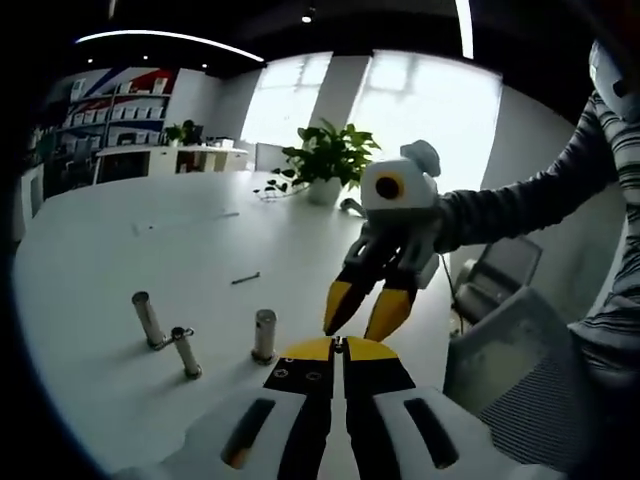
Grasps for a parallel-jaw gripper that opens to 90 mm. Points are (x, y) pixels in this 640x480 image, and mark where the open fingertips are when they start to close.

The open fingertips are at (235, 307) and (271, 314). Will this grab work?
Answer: No

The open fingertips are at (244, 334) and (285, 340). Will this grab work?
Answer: Yes

